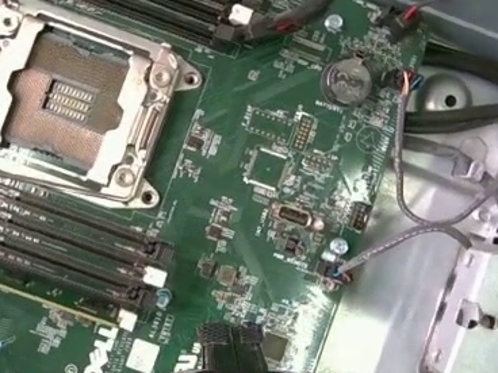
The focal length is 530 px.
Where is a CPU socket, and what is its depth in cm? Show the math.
Pixel: (65, 106)
Edge pixels: (39, 182), (95, 21)
Size in pixels = √((95 - 39)² + (182 - 21)²) = 170 px
Physical size ≈ 7.5 cm
Depth = focal length × physical size / size in pixels = 530 × 7.5 / 170 = 23.4 cm
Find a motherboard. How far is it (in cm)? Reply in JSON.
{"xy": [41, 180], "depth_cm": 23.1}
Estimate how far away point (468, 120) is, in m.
0.257
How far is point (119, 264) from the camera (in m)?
0.229
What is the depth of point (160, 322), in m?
0.235
